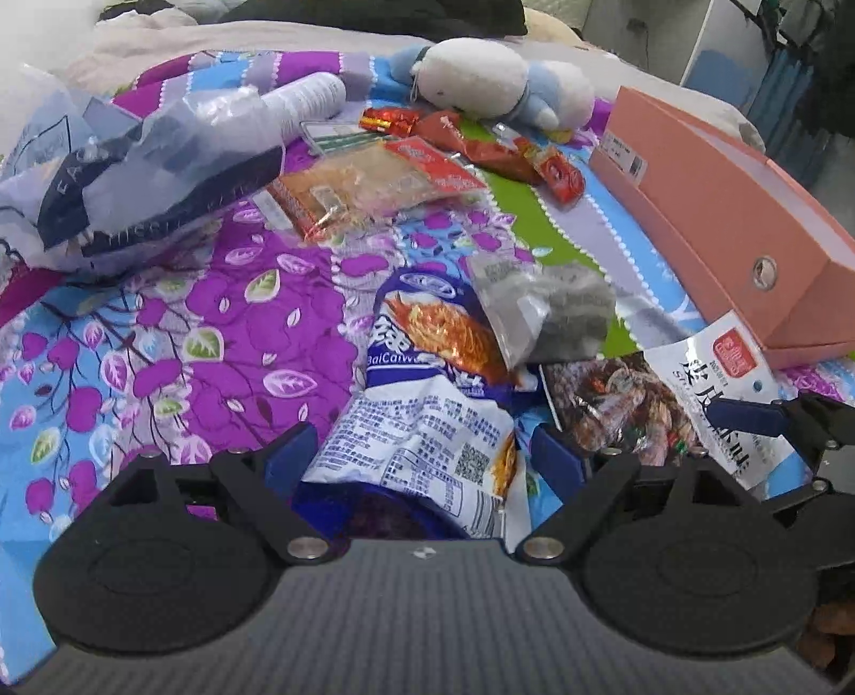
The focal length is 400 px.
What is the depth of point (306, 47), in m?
0.436
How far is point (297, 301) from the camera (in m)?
0.198
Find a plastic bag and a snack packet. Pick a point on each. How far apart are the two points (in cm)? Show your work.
Plastic bag: pixel (550, 312), depth ~ 17.6 cm
Snack packet: pixel (645, 401), depth ~ 18.6 cm
Gap in the image plane ~ 7.4 cm
Depth gap = 18.6 - 17.6 = 1.0 cm
Distance = sqrt(gap in the image plane**2 + depth gap**2) = sqrt(7.4**2 + 1.0**2) = 7.5 cm
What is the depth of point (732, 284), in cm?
23.9
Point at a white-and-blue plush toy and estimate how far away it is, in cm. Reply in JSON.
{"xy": [479, 78], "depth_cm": 37.0}
